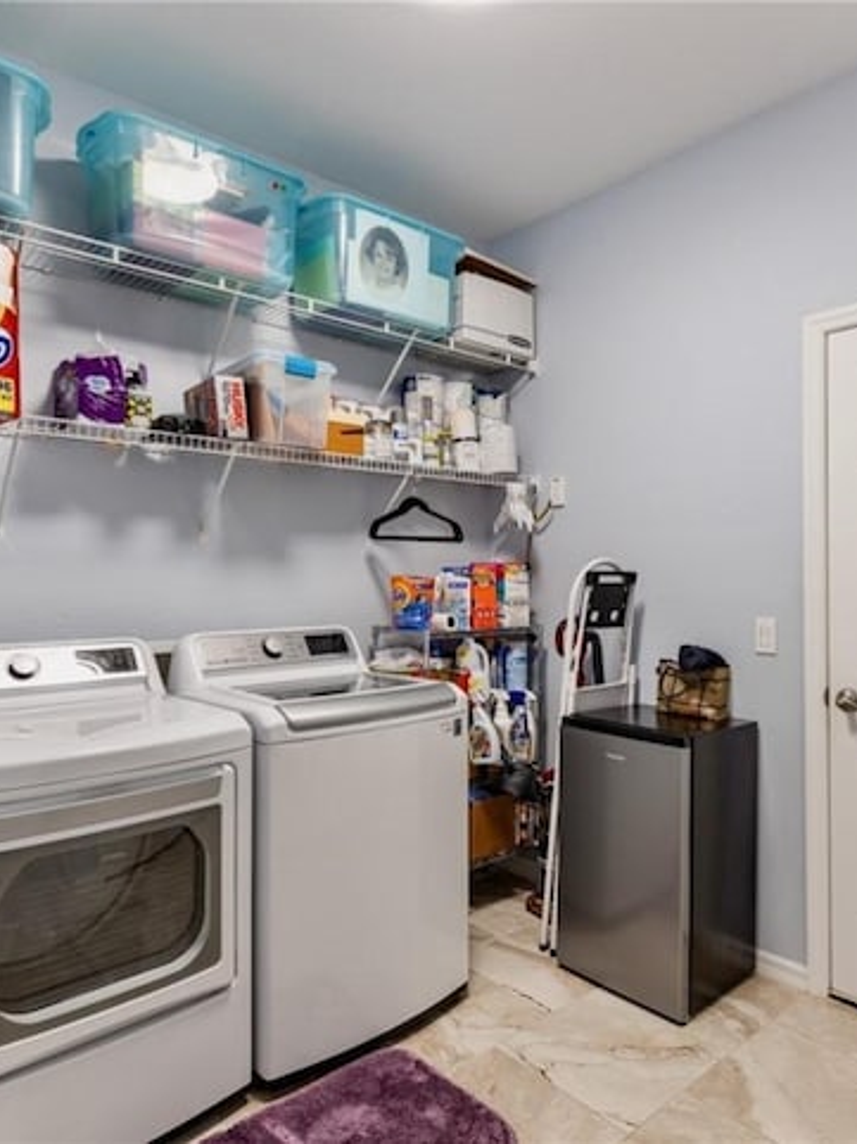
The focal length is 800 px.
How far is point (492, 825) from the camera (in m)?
2.997
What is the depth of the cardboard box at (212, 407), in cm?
236.1
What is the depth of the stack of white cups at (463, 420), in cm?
310.5
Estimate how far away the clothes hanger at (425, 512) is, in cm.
310.0
